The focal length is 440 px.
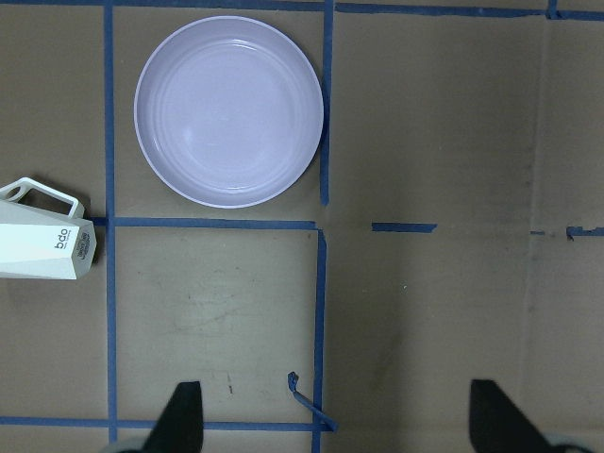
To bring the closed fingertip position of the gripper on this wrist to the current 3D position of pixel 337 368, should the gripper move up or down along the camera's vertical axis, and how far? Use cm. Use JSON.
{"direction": "down", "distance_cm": 10.9}

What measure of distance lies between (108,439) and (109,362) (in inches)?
3.71

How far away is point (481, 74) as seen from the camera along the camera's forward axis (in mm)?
485

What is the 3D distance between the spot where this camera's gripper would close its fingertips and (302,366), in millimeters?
367

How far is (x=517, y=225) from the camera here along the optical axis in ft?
1.64

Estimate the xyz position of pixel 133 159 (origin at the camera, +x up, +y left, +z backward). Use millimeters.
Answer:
(75, 193, -488)

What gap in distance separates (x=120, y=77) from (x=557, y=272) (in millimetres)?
542

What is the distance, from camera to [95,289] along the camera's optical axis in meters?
0.50

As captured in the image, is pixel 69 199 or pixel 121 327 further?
pixel 121 327

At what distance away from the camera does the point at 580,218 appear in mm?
501

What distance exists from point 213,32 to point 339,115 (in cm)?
16.0

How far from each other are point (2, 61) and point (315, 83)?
0.35 meters

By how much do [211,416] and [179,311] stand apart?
131 mm

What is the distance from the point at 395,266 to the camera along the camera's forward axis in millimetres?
503

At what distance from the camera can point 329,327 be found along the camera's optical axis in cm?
50.8

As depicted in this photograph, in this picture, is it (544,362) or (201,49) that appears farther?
(544,362)

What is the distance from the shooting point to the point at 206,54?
0.47 metres

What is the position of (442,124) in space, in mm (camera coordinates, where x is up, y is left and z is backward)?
(114, -152, -489)

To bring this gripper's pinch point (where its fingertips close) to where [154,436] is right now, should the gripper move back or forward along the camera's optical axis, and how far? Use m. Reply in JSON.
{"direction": "back", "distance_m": 0.048}

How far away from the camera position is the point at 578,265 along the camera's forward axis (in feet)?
1.66

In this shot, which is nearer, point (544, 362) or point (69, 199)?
point (69, 199)

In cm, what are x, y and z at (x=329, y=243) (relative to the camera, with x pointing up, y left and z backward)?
(-2.1, -2.7, -49.9)

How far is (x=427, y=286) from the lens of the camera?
0.51 meters

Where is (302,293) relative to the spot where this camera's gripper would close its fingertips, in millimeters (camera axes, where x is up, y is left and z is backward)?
(-19, 16, -344)

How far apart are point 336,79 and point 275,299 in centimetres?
25.7
